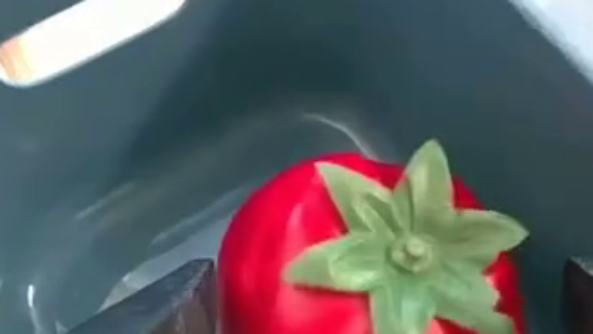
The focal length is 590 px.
**Question:** How much up or down, in gripper terms, separates the jaws' aim from the red tomato near (370, 307)? Tell me briefly.
**Answer:** You need 0.4 centimeters down.

**Question:** What's the lateral misalignment of the red tomato near (370, 307) relative to the jaws? Tell me briefly.
**Answer:** It's 0.6 centimeters to the left.

